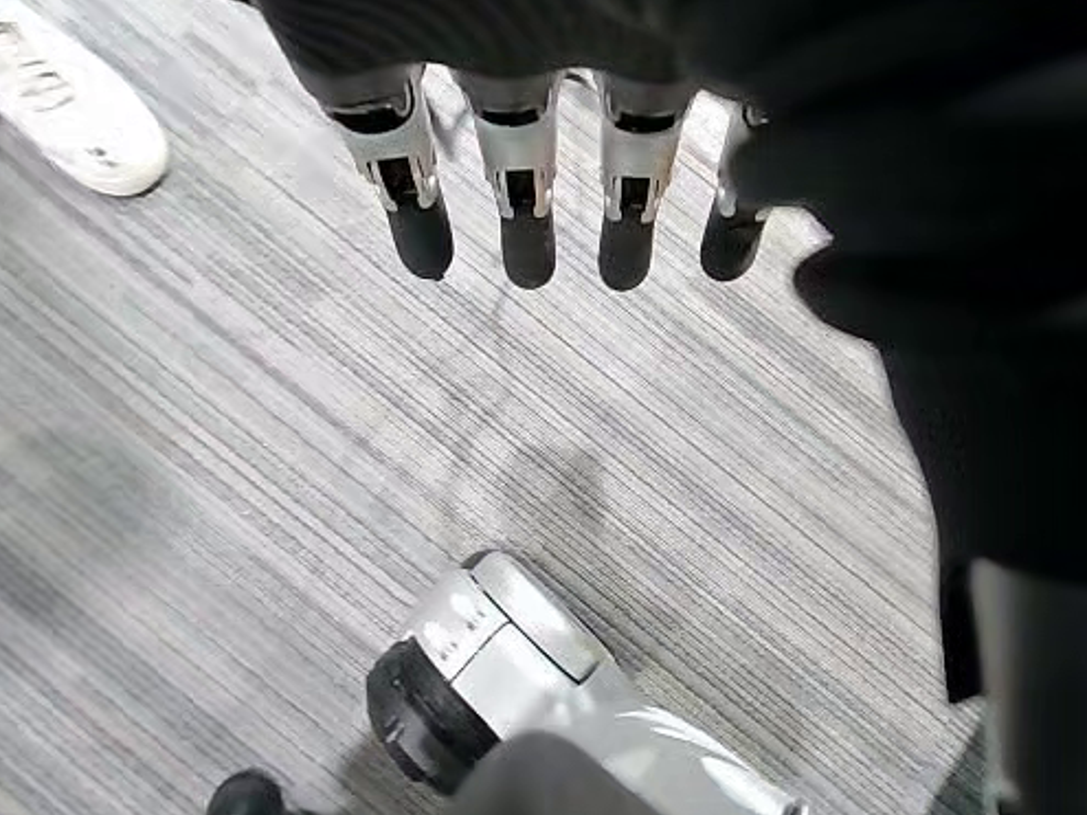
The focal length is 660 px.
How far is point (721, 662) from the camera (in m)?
0.615
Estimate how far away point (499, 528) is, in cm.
60.5
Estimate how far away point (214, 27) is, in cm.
64.3
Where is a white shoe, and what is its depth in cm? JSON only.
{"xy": [88, 121], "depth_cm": 60.4}
